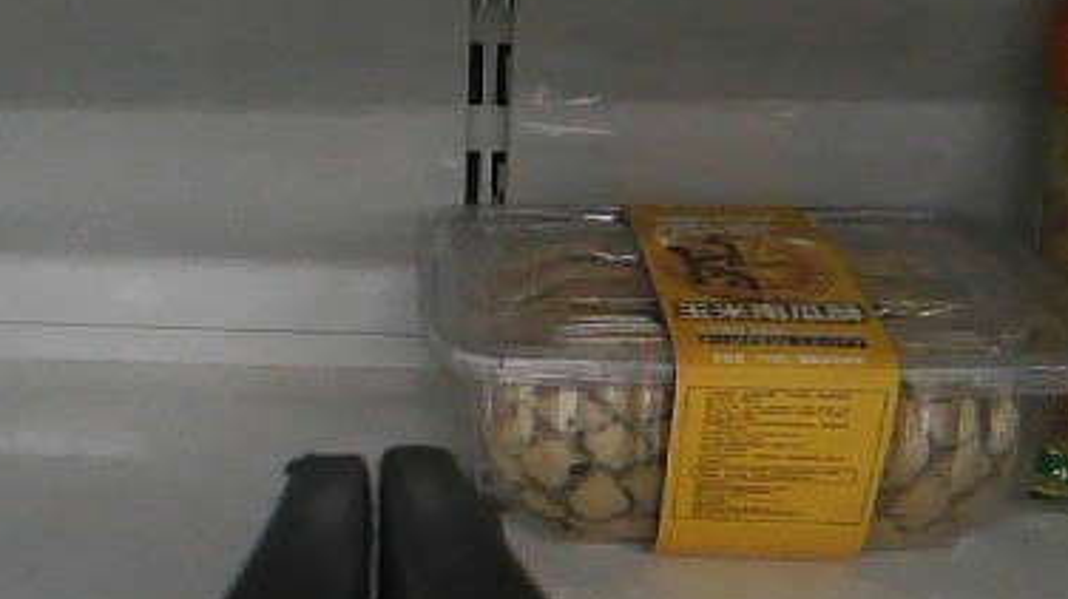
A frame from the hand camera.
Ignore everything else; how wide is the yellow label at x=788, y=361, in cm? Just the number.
6.9
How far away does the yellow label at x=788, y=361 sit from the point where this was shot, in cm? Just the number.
45.6
